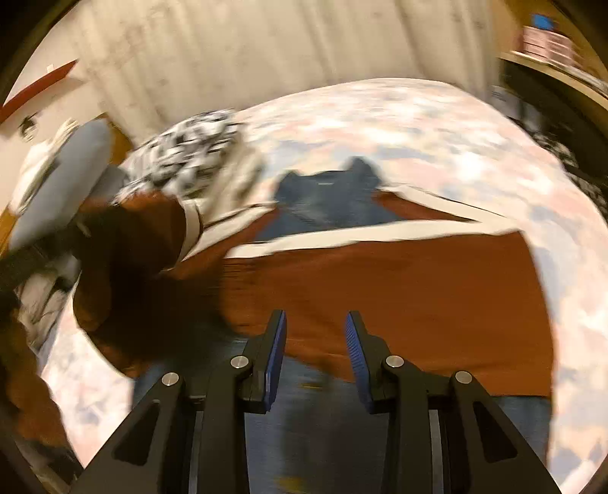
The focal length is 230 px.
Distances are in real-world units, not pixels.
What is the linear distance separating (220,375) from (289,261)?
0.790ft

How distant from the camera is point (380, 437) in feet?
0.535

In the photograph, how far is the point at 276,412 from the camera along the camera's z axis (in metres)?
0.198

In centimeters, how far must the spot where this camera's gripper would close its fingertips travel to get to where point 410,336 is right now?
14.0

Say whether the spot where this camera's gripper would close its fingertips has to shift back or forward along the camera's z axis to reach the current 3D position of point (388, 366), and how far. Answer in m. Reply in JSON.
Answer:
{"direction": "back", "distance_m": 0.055}

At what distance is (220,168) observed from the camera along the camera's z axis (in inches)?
15.88

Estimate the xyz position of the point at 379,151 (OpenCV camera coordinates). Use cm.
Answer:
(14.9, -22.4, 45.0)

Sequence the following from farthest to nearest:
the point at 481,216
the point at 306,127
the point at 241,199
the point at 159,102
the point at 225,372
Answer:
the point at 159,102, the point at 306,127, the point at 241,199, the point at 481,216, the point at 225,372

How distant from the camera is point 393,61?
0.867m

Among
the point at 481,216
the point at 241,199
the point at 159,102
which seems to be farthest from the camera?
the point at 159,102

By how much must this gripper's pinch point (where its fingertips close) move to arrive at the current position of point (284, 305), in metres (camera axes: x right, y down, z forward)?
(-0.030, 0.020, 0.140)

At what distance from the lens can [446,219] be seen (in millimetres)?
305

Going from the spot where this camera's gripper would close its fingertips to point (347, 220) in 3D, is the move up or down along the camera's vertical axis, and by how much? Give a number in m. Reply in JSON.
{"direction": "up", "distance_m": 0.090}

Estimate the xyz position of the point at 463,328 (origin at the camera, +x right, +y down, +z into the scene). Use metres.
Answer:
(0.162, 0.076, 0.203)

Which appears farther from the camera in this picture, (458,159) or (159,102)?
(159,102)

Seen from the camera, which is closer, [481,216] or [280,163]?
[481,216]

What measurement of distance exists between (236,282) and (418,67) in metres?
1.376

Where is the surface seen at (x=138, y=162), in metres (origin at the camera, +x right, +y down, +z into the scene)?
(-0.390, -0.215, 0.399)

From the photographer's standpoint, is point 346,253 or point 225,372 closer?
point 225,372

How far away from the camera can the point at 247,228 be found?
375mm

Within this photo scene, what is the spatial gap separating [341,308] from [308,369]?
0.075m

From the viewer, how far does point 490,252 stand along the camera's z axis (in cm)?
24.9

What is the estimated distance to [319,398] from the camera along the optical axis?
20.1 cm

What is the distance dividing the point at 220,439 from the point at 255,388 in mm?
25

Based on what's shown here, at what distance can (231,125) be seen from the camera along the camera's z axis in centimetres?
43.2

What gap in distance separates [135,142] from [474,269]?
2.002 m

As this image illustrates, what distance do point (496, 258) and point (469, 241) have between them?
4.5 centimetres
